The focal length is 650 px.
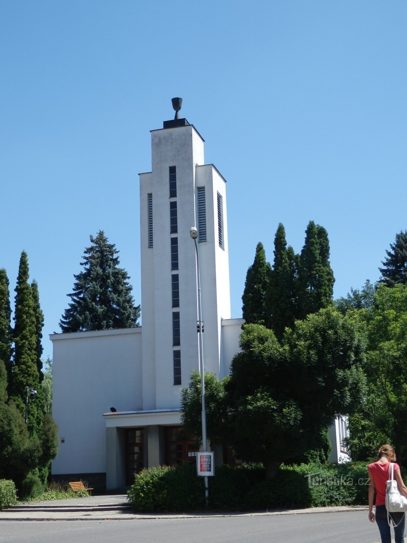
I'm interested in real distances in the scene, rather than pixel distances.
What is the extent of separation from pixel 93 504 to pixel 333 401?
32.8ft

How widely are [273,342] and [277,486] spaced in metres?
4.94

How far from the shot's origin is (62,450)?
35.3m

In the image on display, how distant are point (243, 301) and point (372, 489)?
25.5 m

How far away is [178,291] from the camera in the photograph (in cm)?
3469

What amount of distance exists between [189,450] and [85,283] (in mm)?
22615

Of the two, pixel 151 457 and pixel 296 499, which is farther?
pixel 151 457

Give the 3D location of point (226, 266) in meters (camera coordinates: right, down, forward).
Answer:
(1.29, -0.30, 36.66)

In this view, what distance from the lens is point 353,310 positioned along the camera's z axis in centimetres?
3784

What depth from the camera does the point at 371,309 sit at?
116ft

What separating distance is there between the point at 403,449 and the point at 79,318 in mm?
29731

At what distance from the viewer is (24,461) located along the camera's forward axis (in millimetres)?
26562

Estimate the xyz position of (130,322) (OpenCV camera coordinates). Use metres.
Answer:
(-5.95, 4.16, 52.59)

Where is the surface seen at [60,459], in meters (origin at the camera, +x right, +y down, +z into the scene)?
(-7.75, 10.18, 35.19)

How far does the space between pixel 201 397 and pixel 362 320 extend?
13868 mm

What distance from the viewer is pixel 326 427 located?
23.3 meters

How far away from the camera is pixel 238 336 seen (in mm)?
34281

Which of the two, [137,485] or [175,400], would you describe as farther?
[175,400]

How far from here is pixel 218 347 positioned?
3359 cm

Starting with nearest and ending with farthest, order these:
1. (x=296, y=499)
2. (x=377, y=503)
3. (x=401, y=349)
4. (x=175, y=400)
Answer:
(x=377, y=503)
(x=296, y=499)
(x=401, y=349)
(x=175, y=400)

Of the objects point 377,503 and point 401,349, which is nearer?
point 377,503

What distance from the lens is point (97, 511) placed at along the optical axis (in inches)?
915

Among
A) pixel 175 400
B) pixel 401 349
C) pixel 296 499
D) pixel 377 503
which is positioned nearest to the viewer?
pixel 377 503
